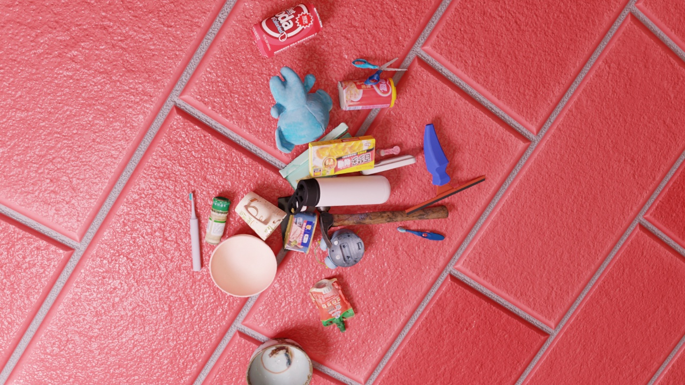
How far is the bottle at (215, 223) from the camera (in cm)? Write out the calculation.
Opposite edges: (222, 196), (211, 244)
True span across the line of sight ≈ 11.3 cm
Span in pixels = √((222 - 211)² + (244 - 196)²) = 49 px
Focal length ≈ 490 px
Distance = focal length · true span / span in pixels = 490 · 11.3 / 49 = 113.0 cm
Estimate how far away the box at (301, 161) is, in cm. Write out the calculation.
Opposite edges: (283, 178), (348, 127)
True span across the line of sight ≈ 18.9 cm
Span in pixels = √((348 - 283)² + (178 - 127)²) = 83 px
Distance = focal length · true span / span in pixels = 490 · 18.9 / 83 = 111.6 cm
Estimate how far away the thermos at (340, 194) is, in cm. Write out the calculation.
Opposite edges: (291, 197), (390, 187)
True span across the line of sight ≈ 23.2 cm
Span in pixels = √((390 - 291)² + (197 - 187)²) = 100 px
Distance = focal length · true span / span in pixels = 490 · 23.2 / 100 = 113.7 cm
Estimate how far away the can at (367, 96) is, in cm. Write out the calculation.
Opposite edges: (338, 96), (396, 92)
True span across the line of sight ≈ 13.1 cm
Span in pixels = √((396 - 338)² + (96 - 92)²) = 58 px
Distance = focal length · true span / span in pixels = 490 · 13.1 / 58 = 110.7 cm
